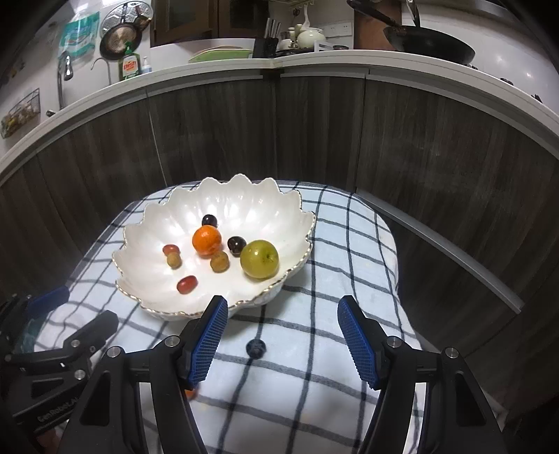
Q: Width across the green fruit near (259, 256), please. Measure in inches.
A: 1.9 in
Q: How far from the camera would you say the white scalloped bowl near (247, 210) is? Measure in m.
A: 0.370 m
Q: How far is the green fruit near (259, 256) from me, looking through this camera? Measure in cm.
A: 25.3 cm
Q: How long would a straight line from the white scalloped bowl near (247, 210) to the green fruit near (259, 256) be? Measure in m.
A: 0.141 m
